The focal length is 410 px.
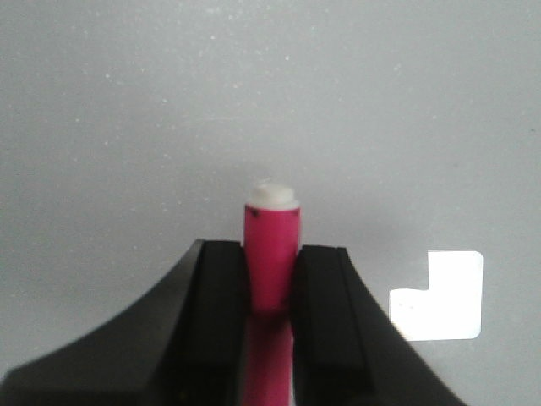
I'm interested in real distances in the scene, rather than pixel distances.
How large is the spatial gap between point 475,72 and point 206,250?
12.2cm

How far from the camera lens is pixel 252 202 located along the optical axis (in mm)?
105

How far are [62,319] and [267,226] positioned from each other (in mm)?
112

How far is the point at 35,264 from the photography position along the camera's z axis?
163 mm

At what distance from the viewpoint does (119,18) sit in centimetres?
15.1

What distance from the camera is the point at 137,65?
0.15 metres

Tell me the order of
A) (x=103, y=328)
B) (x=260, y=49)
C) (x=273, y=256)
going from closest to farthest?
1. (x=103, y=328)
2. (x=273, y=256)
3. (x=260, y=49)

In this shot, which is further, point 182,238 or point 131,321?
point 182,238

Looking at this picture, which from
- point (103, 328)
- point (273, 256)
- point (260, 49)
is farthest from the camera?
point (260, 49)

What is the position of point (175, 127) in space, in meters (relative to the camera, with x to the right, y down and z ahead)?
(-0.036, -0.022, 0.157)

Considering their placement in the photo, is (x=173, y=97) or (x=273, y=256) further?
(x=173, y=97)

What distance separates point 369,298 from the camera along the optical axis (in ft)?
0.30

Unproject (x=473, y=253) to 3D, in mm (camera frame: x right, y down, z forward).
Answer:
(81, 28, 167)

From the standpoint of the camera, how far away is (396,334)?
0.08 metres

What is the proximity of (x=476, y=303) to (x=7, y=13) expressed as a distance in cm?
21.0

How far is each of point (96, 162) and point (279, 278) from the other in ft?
0.30

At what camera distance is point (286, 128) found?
0.520ft

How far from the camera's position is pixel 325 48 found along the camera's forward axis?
0.15 metres

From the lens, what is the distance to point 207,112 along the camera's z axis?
0.514 ft

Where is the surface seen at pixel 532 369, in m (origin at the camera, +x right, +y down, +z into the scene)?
(0.109, 0.077, 0.174)

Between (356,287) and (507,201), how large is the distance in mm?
101

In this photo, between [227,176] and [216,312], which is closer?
[216,312]
